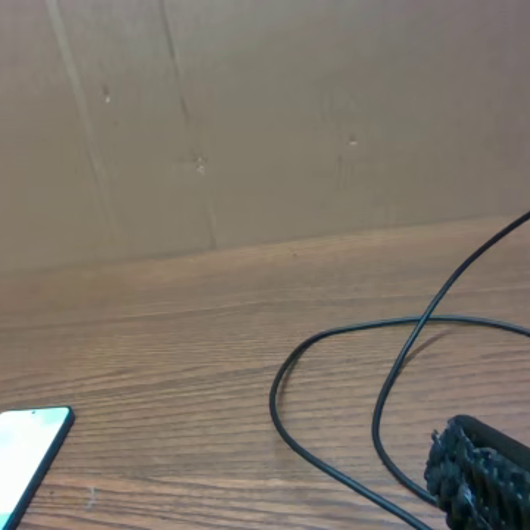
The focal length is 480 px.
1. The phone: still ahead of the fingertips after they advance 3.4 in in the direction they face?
Yes
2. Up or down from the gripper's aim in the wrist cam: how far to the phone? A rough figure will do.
Down 9 in
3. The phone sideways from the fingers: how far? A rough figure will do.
Left 6 in
